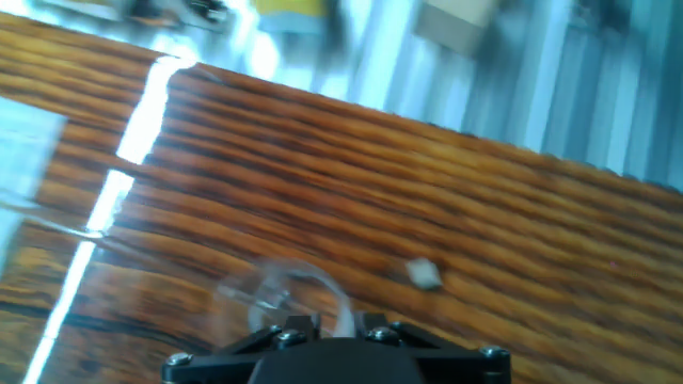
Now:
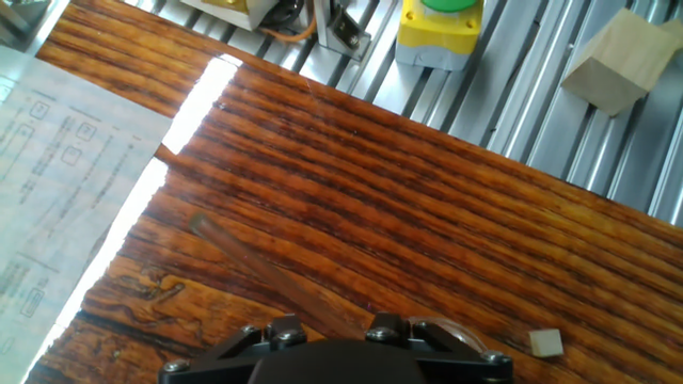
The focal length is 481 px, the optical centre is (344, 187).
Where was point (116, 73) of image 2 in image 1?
[5, 79]
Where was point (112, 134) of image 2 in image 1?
[11, 137]
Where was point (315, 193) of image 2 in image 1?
[203, 166]
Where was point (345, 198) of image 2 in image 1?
[231, 168]
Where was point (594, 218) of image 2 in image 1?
[460, 153]
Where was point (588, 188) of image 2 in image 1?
[453, 126]
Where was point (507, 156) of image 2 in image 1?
[373, 107]
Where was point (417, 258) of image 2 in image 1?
[303, 213]
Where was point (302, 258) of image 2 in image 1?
[198, 228]
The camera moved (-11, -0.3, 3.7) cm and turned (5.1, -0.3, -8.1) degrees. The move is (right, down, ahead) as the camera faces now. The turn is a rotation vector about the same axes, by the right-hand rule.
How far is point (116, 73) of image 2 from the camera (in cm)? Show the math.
Same point in image 1: (5, 79)
Lens distortion: small
Corrected for the turn = (5, 79) rotated by (-5.1, 0.3, 8.1) degrees = (31, 78)
Shift in x = 31 − 116 = -85 px
Pixels from centre = 31 − 344 = -313 px
Depth = (focal length × move right − pixels from centre × move ahead) ÷ shift = (481 × (-11) − (-313) × 3.7) ÷ (-85) = (-5291 − (-1158.1)) ÷ (-85) = -4132.9 ÷ (-85) = 48.6 cm
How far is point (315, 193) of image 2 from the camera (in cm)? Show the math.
Same point in image 1: (203, 166)
Lens distortion: small
Corrected for the turn = (203, 166) rotated by (-5.1, 0.3, 8.1) degrees = (207, 189)
Shift in x = 207 − 315 = -108 px
Pixels from centre = 207 − 344 = -137 px
Depth = (focal length × move right − pixels from centre × move ahead) ÷ shift = (481 × (-11) − (-137) × 3.7) ÷ (-108) = (-5291 − (-506.9)) ÷ (-108) = -4784.1 ÷ (-108) = 44.3 cm
